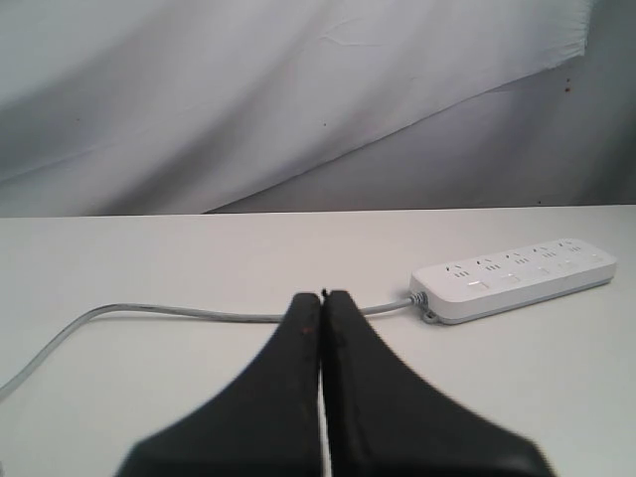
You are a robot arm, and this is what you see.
more distant: pixel (166, 93) or the power strip near (517, 280): Pixel (166, 93)
lens-to-pixel (368, 327) distance: 94 millimeters
pixel (173, 433) or pixel (361, 162) nearer camera: Pixel (173, 433)
point-to-point distance the power strip near (517, 280)–pixel (368, 327): 468 millimeters
pixel (527, 125) vs pixel (46, 382) closest: Pixel (46, 382)
estimated 3D distance, pixel (527, 125) to pixel (166, 93): 785 millimeters
distance pixel (214, 187) to pixel (361, 162): 318 millimeters
spatial distance pixel (46, 382) to pixel (173, 433): 406 millimeters
